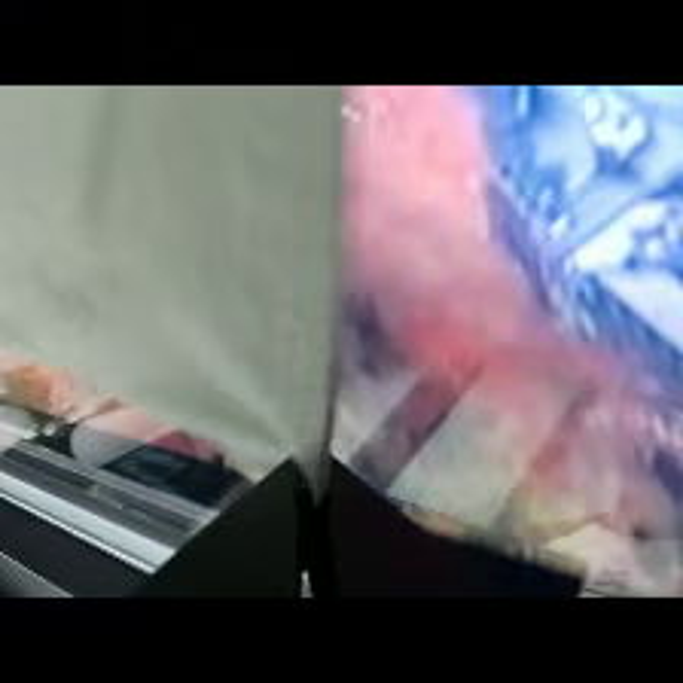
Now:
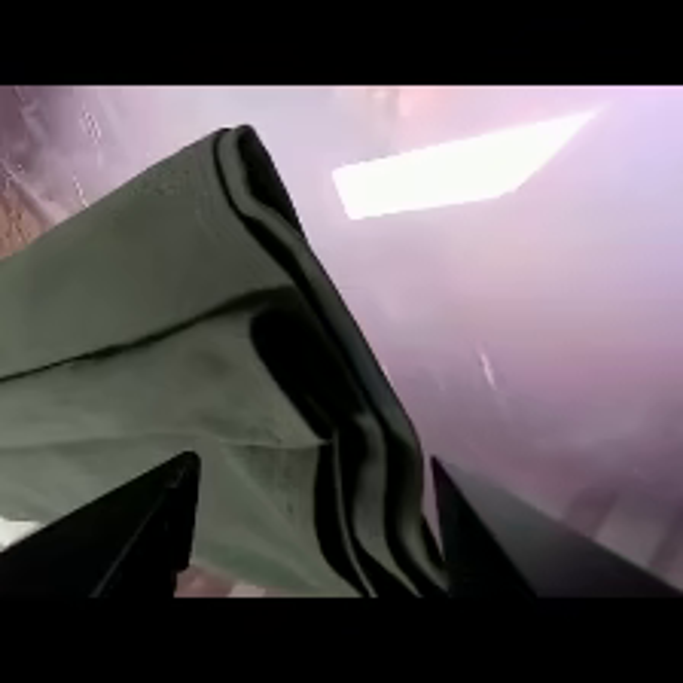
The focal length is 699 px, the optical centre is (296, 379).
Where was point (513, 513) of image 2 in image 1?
on the gripper
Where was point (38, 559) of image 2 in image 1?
on the gripper
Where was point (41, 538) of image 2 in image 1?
on the gripper
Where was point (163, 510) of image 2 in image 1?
on the gripper
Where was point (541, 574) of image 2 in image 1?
on the gripper
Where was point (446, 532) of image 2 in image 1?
on the gripper
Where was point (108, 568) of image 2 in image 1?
on the gripper
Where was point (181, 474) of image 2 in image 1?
on the gripper
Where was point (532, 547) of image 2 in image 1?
on the gripper
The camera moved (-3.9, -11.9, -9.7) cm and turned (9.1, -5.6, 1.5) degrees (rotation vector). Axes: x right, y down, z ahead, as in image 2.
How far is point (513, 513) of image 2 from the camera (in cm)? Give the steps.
In image 1: it moves with the camera, so can't triangulate
Estimated depth ~ 15.6 cm
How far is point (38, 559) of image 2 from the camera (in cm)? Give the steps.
In image 1: it moves with the camera, so can't triangulate
Estimated depth ~ 13.1 cm
